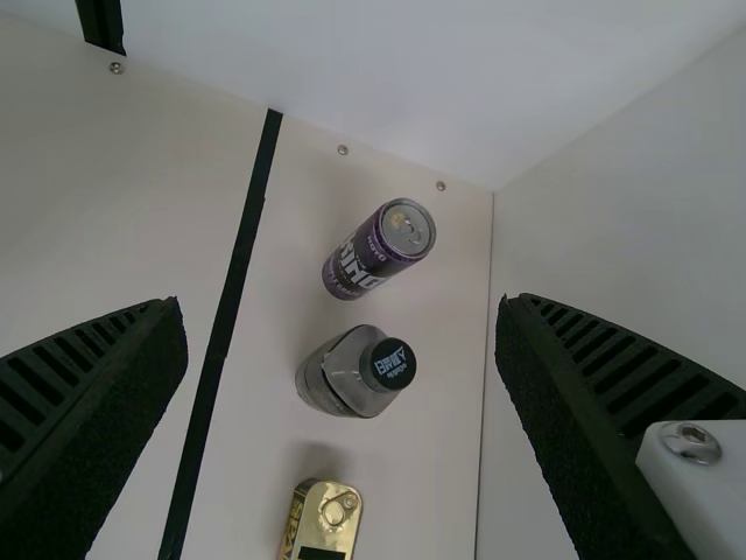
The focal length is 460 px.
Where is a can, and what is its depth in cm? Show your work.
Location: (394, 238)
Edge pixels: (362, 225), (392, 275)
Size in the image = √((392 - 362)² + (275 - 225)²) = 58 px
Actual size ≈ 5.2 cm
Depth = focal length · actual size / size in the image = 460 · 5.2 / 58 = 41.2 cm
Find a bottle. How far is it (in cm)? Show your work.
Location: (358, 372)
Edge pixels: (327, 343), (388, 405)
Size in the image = √((388 - 327)² + (405 - 343)²) = 87 px
Actual size ≈ 7.2 cm
Depth = focal length · actual size / size in the image = 460 · 7.2 / 87 = 38.1 cm
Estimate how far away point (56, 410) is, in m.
0.065
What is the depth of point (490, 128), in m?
0.530
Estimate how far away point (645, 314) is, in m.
0.383
